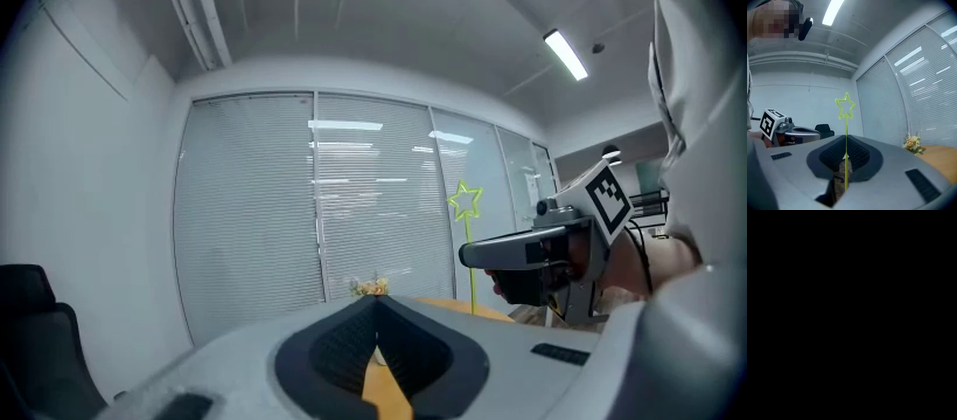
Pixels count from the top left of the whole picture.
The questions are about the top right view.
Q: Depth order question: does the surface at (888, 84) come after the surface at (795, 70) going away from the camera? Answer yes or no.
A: no
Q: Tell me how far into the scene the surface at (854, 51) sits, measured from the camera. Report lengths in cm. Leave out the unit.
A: 190
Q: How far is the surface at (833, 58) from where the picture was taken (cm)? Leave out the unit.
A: 132
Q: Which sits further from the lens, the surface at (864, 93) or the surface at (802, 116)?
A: surface at (864, 93)
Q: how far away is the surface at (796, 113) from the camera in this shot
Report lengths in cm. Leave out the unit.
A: 111
